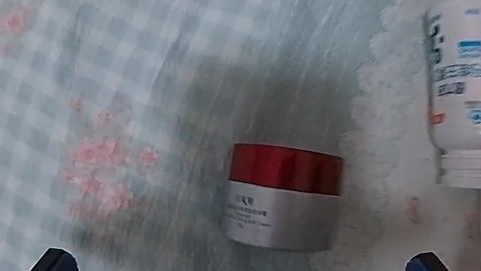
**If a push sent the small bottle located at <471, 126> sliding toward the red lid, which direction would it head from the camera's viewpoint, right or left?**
Left

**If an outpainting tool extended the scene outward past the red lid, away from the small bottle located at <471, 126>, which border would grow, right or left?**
Left

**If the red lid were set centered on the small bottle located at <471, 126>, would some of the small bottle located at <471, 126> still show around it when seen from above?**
Yes

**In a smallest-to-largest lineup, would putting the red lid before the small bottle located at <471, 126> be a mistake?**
No

